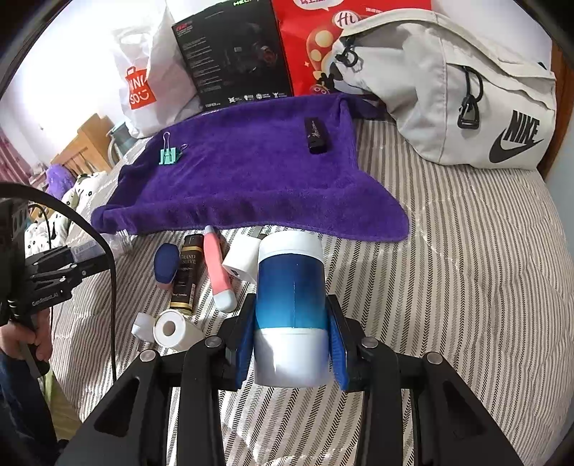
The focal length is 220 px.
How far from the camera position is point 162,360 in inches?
2.46

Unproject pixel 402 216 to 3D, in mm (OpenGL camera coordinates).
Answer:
(93, 23, -168)

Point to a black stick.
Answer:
(317, 138)

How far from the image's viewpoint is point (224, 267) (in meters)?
0.165

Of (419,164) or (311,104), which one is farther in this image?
(311,104)

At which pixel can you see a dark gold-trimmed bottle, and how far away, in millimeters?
(185, 275), 178 millimeters

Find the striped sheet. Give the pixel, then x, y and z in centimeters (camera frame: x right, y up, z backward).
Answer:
(466, 269), at (14.8, -2.2, -14.3)

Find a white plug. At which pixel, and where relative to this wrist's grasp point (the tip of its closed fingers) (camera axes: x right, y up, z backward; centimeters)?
[244,263], offset (-3.5, 2.3, -2.7)

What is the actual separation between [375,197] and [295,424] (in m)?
0.174

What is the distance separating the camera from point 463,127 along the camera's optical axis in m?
0.146

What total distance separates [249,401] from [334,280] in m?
0.110

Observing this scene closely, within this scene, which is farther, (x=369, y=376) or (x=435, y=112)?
(x=435, y=112)

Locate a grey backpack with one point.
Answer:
[466, 96]

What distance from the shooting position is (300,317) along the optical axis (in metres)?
0.084

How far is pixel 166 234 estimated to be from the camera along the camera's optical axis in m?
0.224

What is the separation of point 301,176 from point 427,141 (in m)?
0.149

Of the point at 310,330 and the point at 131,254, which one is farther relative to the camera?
the point at 131,254

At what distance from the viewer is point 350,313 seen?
0.147 meters

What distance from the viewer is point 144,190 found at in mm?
281

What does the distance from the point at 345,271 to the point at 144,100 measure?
498 millimetres

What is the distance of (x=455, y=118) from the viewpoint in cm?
14.6

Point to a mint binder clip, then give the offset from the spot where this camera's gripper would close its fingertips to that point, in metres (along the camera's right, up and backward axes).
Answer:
(169, 154), offset (-0.196, 0.179, -0.163)

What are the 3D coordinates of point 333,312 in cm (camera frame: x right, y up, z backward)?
(1.9, -3.1, -9.5)
